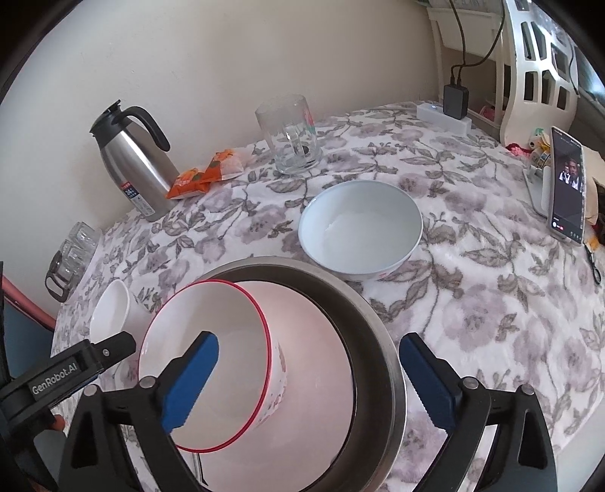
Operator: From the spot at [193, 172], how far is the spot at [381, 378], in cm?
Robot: I'd say 46.3 cm.
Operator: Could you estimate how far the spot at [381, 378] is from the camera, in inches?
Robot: 4.8 in, roughly.
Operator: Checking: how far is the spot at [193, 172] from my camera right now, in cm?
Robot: The camera is 39.8 cm from the spot at [193, 172].
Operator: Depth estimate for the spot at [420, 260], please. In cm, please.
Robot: Approximately 21.7 cm.
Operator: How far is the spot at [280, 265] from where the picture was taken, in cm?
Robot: 18.9 cm, roughly.
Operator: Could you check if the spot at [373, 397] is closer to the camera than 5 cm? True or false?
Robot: False
